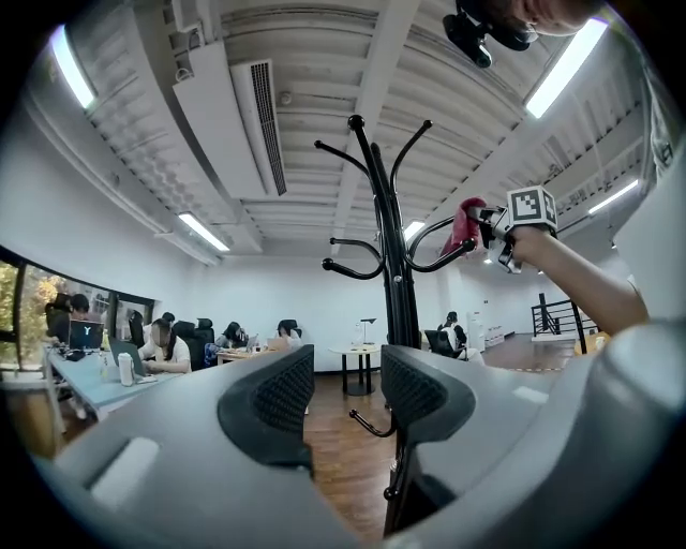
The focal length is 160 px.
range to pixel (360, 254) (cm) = 361.8
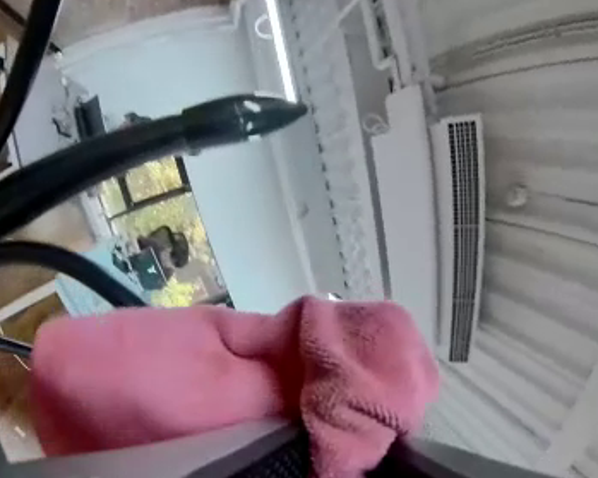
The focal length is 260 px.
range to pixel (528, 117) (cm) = 82.9
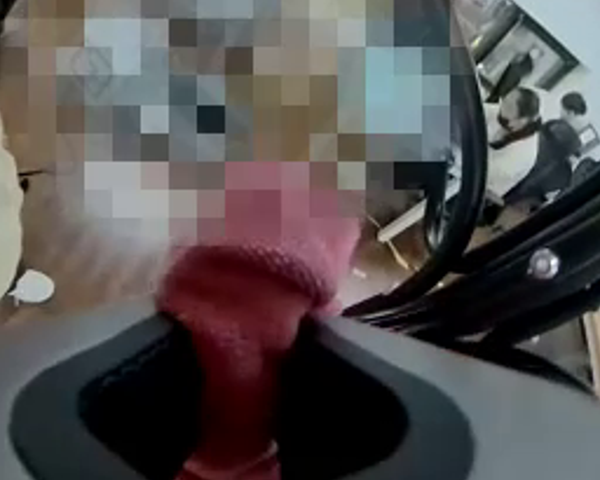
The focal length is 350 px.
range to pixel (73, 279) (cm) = 130.3
